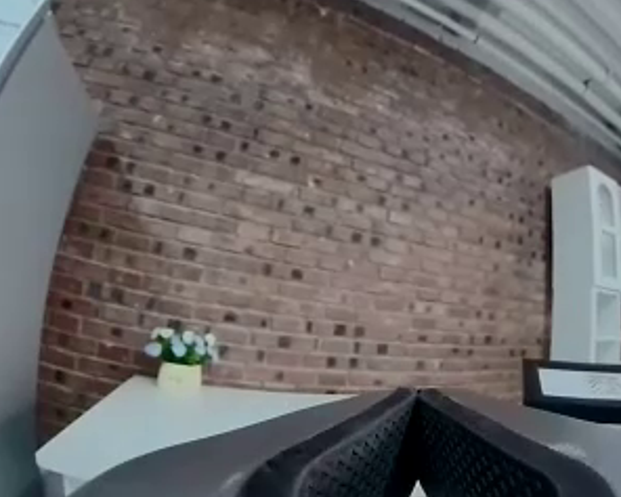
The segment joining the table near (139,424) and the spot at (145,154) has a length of 846 mm.
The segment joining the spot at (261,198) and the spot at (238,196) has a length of 81 mm.
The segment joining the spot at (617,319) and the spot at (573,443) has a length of 1874 mm.
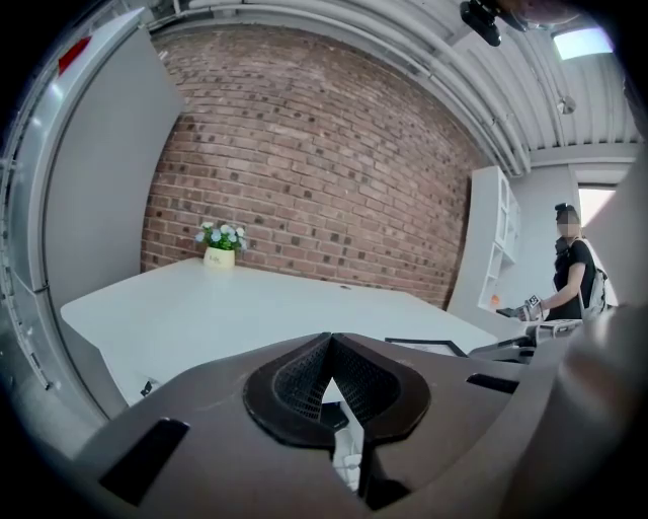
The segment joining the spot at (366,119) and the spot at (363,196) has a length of 506 mm.
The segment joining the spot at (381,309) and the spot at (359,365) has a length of 533 mm.
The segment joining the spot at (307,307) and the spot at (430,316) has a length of 527 mm.
